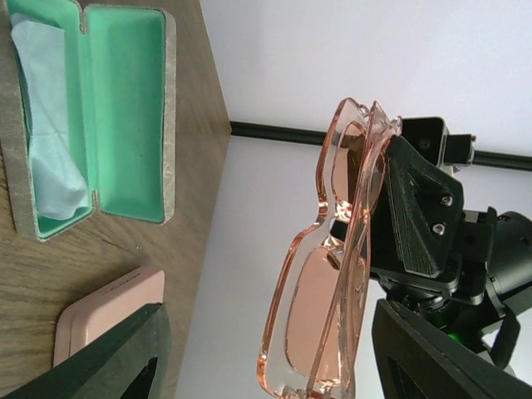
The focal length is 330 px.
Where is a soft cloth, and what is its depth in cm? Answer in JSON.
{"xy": [60, 186], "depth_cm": 22.8}
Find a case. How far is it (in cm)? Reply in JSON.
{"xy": [119, 47], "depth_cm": 23.8}
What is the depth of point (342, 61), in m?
0.628
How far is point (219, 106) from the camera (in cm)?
71.1
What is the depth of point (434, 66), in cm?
60.9
